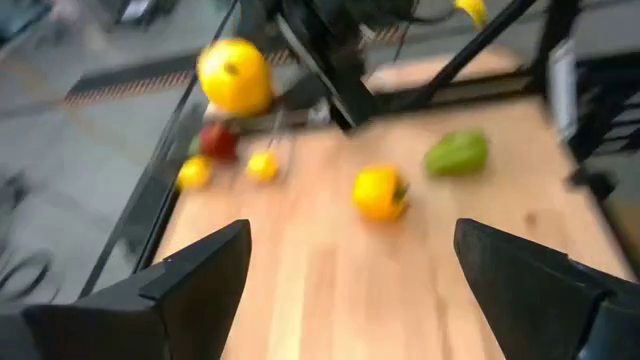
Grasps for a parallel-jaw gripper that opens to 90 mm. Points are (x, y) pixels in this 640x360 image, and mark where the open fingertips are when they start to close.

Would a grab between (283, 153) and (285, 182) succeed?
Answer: No

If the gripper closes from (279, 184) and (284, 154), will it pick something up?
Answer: No

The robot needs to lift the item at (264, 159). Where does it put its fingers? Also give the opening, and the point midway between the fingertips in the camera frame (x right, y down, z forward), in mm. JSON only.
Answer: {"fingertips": [[243, 177], [286, 161]], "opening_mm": 90, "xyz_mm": [-112, -27, 635]}

